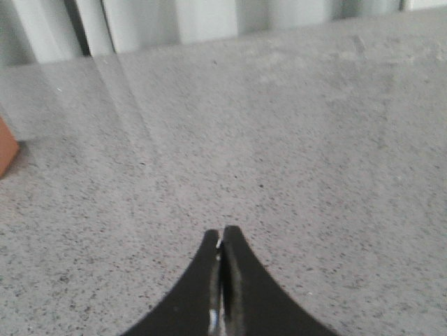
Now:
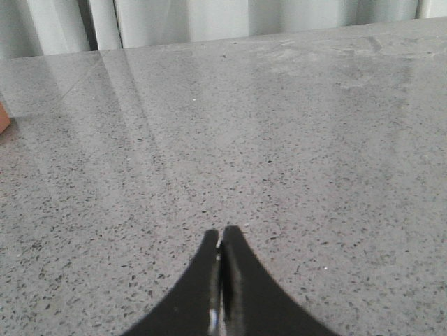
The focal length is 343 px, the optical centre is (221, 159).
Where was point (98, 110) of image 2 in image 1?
[100, 131]
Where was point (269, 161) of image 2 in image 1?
[261, 185]
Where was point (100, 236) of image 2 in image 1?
[118, 267]
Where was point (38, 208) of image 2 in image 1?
[60, 240]
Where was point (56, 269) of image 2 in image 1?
[83, 300]
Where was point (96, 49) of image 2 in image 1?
[88, 54]
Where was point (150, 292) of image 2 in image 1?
hidden
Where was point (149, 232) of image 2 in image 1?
[159, 262]
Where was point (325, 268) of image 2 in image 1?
[309, 293]
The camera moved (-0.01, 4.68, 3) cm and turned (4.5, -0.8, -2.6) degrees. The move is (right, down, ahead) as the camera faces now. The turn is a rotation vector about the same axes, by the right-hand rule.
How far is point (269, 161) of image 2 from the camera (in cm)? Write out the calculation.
Match in image 1: (261, 185)
Lens distortion: small
Without the rotation = (261, 185) rotated by (-4.5, 0.8, 2.6) degrees = (264, 214)
Parallax in y = 214 - 161 = 53 px
Pixels from centre = 214 - 159 = 55 px
Depth = (focal length * move down - pixels from centre * move ahead) / parallax = (343 * 4.68 - 55 * 3) / 53 = (1605.24 - 165) / 53 = 1440.24 / 53 = 27.2 cm
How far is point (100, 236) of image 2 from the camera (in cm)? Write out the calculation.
Match in image 1: (118, 267)
Lens distortion: small
Without the rotation = (118, 267) rotated by (-4.5, 0.8, 2.6) degrees = (115, 292)
Parallax in y = 292 - 236 = 56 px
Pixels from centre = 292 - 159 = 133 px
Depth = (focal length * move down - pixels from centre * move ahead) / parallax = (343 * 4.68 - 133 * 3) / 56 = (1605.24 - 399) / 56 = 1206.24 / 56 = 21.5 cm
